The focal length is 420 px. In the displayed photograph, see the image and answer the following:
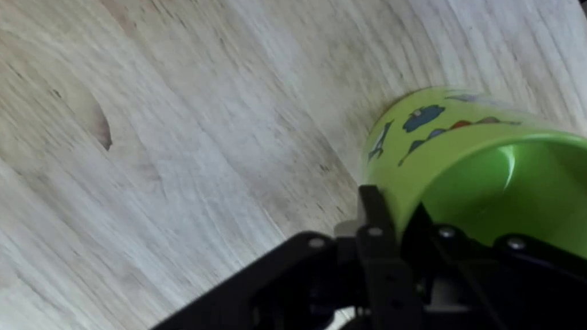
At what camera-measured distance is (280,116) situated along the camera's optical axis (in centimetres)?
22.4

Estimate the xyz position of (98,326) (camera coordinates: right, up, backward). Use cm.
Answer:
(-12.5, -10.5, -27.8)

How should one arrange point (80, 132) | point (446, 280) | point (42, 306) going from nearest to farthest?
point (446, 280) → point (80, 132) → point (42, 306)

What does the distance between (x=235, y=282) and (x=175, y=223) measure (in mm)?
155

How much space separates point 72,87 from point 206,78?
70mm

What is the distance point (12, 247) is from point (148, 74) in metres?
0.14

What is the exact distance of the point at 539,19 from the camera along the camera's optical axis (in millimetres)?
200

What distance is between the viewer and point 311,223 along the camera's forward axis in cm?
24.4

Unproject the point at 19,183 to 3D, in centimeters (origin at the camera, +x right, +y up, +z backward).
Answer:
(-15.4, -1.0, -24.5)

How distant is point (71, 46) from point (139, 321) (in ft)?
0.56

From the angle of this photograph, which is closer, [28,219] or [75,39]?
[75,39]

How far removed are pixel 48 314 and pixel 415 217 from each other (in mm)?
252

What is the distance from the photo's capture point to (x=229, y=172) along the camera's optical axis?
236 mm

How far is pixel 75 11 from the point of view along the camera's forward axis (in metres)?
0.21

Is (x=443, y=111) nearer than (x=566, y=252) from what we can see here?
No

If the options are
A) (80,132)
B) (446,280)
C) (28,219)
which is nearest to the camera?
(446,280)

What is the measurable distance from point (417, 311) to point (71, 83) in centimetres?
21.0

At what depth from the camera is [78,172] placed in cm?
24.1

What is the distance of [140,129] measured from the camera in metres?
0.23

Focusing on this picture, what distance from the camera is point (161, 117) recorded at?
0.23 metres

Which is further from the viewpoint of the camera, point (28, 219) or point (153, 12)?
point (28, 219)

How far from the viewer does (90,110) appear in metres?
0.23

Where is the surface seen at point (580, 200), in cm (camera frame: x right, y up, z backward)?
(11.4, -1.4, -16.1)
